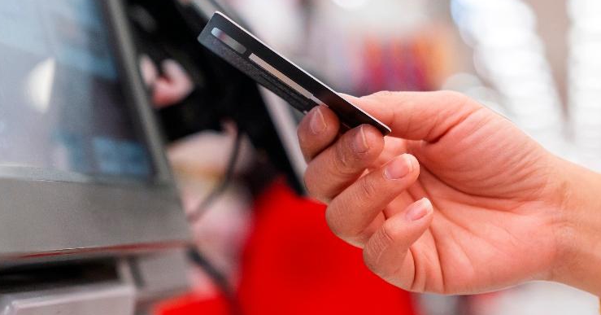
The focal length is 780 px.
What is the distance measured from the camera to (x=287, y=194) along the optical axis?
1.89 metres

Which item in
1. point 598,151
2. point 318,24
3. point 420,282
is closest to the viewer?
point 420,282

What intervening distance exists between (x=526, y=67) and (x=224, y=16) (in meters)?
11.9

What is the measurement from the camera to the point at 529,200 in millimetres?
852

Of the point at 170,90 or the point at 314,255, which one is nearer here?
the point at 170,90

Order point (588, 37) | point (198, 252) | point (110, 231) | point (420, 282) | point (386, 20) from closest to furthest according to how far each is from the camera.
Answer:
point (110, 231) → point (420, 282) → point (198, 252) → point (386, 20) → point (588, 37)

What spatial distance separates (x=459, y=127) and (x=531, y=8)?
8.57m

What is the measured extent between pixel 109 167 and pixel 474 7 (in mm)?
8468

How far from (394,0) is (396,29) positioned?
0.70 m

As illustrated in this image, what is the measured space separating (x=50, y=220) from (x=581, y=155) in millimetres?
16709

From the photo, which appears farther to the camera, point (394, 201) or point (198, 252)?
point (198, 252)

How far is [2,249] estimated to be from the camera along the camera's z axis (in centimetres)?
48

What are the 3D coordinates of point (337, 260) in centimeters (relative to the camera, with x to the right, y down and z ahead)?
(9, 25, 192)

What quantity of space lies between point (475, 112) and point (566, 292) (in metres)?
3.58

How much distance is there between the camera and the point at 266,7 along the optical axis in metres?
2.23

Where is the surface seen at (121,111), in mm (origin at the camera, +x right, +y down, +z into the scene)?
(-194, -49, 845)

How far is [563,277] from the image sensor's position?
87cm

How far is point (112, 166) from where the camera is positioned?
76cm

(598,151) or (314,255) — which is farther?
(598,151)

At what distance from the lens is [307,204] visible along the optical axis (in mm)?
1900

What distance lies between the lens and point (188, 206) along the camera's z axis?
5.70ft

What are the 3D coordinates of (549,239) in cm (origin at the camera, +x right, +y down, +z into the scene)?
(27, 9, 84)

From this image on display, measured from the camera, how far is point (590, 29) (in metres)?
9.49
